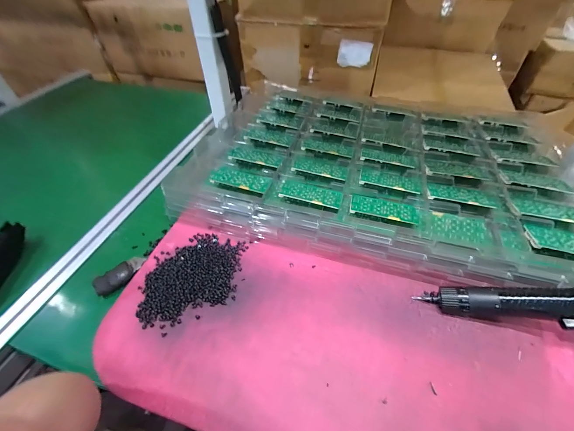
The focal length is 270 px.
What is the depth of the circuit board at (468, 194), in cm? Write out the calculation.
Edge pixels: (427, 189), (499, 201)
Actual size ≈ 11.5 cm
Size in the image = sqrt((499 - 427)^2 + (201 - 189)^2) = 73 px
Distance from the camera = focal length * actual size / size in the image = 270 * 11.5 / 73 = 42.5 cm
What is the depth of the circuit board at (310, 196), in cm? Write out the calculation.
Edge pixels: (279, 187), (341, 201)
Actual size ≈ 10.1 cm
Size in the image = sqrt((341 - 279)^2 + (201 - 187)^2) = 64 px
Distance from the camera = focal length * actual size / size in the image = 270 * 10.1 / 64 = 42.6 cm
